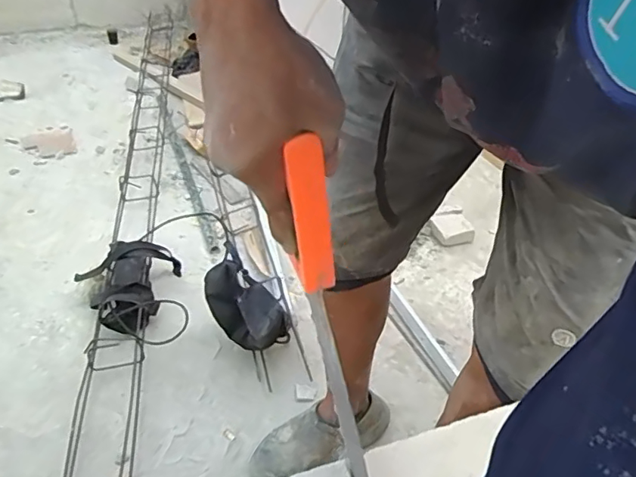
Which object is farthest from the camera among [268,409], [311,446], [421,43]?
[268,409]

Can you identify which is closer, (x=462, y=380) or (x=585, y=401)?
(x=585, y=401)

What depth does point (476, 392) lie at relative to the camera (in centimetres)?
64.0

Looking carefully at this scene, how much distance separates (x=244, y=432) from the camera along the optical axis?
1.03 m

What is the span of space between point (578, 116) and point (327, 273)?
198 mm

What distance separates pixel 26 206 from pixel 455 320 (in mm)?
1344

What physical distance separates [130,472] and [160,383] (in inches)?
7.69

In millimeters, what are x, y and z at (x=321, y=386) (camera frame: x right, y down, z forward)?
(8, 319, 1103)

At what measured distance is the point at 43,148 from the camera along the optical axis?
1870 mm

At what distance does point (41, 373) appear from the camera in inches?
44.75

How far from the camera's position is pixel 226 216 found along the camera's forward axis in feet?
5.11

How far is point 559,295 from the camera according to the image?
477 millimetres

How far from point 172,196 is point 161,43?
4.334 feet

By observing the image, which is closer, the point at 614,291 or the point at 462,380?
the point at 614,291

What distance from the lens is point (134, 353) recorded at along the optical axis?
3.632ft

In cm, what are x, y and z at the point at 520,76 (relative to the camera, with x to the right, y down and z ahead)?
(7.7, -6.2, 19.8)

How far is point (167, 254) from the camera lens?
52.77 inches

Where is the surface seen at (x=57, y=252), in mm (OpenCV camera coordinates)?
(-735, 41, 1439)

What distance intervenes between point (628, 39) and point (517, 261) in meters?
0.39

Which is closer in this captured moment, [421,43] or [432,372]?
[421,43]

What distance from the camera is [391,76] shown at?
537mm

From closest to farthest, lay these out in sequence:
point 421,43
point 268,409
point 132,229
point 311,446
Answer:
1. point 421,43
2. point 311,446
3. point 268,409
4. point 132,229

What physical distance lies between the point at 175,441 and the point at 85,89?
1853mm
